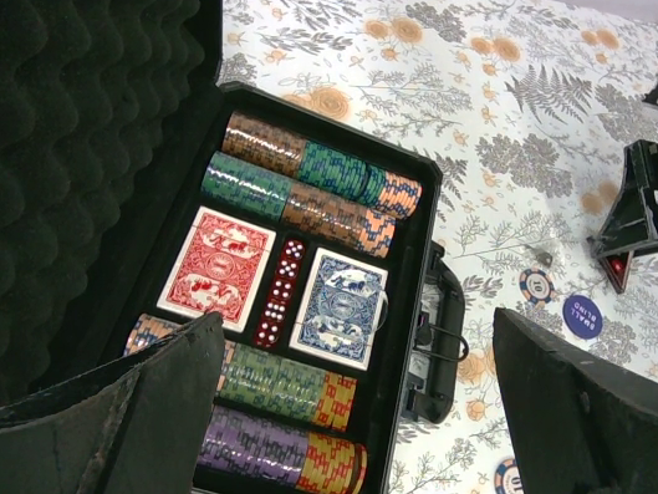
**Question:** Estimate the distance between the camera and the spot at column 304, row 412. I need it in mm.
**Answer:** 343 mm

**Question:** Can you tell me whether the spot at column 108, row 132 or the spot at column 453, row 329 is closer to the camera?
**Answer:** The spot at column 108, row 132

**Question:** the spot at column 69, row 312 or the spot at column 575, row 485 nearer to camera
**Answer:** The spot at column 575, row 485

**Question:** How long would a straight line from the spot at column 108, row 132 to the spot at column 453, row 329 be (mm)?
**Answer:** 304 mm

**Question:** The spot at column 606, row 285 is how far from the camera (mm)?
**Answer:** 519 mm

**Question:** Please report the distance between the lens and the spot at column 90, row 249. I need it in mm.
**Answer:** 315 mm

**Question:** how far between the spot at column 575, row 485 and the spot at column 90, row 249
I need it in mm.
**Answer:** 303 mm

